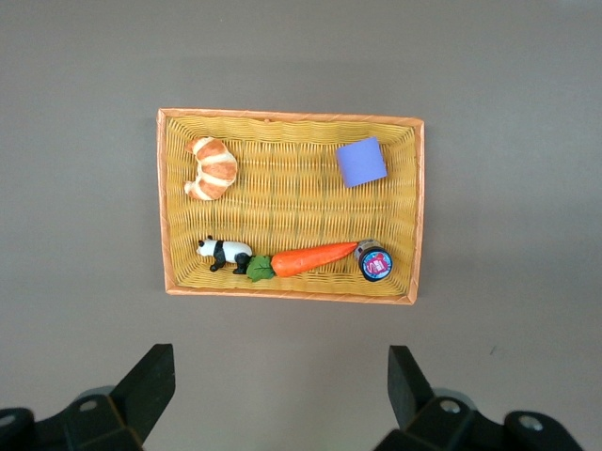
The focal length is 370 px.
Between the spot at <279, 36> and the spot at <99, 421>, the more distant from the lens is the spot at <279, 36>.
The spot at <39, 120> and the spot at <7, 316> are 35.1 centimeters apart.
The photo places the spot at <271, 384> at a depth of 66.0 centimeters.
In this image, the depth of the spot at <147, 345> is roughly 65.2 centimeters.
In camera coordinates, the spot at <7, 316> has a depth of 64.6 centimeters.
